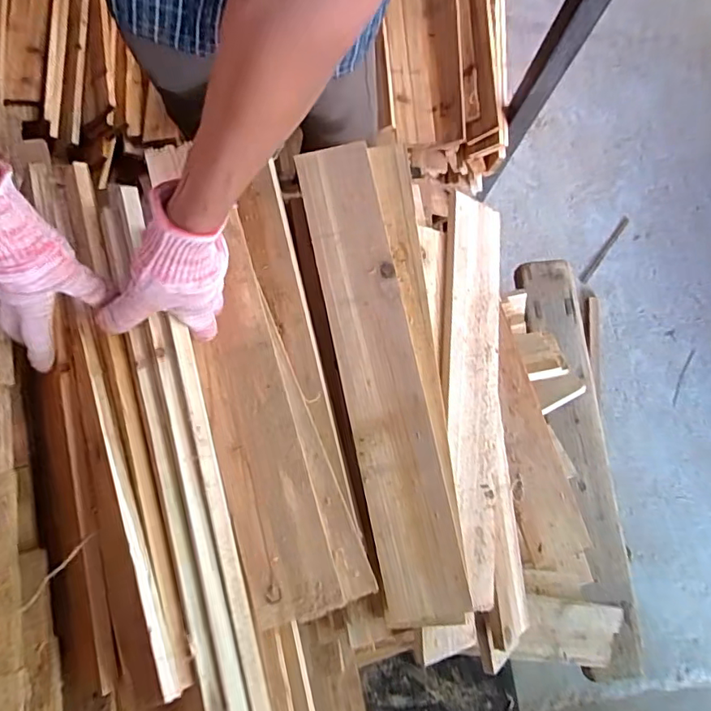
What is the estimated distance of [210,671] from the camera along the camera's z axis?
419mm

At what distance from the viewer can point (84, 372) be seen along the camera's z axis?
0.491 meters

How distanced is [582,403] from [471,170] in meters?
0.602

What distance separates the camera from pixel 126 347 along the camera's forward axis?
479mm

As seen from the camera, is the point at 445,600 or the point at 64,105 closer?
the point at 445,600

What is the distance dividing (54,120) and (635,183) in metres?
1.806

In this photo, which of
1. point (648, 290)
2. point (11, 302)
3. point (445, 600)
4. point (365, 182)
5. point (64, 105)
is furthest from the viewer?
point (648, 290)

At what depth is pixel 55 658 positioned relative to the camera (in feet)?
1.587

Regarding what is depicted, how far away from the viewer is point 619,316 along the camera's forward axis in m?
1.733

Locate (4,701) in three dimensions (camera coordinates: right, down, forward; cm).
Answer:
(-28.3, 27.9, 41.7)

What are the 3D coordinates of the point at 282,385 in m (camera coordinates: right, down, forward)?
(-0.074, 0.031, 0.529)

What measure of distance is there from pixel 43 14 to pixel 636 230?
1.839m

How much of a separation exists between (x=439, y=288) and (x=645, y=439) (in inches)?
53.63

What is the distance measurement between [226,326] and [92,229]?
0.157 metres

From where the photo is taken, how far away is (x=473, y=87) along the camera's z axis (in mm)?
1087

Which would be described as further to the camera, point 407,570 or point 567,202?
point 567,202

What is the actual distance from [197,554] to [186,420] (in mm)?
114

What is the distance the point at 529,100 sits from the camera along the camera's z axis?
3.279 feet

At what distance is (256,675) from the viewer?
0.426 m

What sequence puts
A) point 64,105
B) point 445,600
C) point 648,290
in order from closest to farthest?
point 445,600 → point 64,105 → point 648,290

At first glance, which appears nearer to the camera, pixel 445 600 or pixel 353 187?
pixel 445 600

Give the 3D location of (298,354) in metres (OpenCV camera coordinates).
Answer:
(-0.061, -0.001, 0.556)

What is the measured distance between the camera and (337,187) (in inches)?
22.43
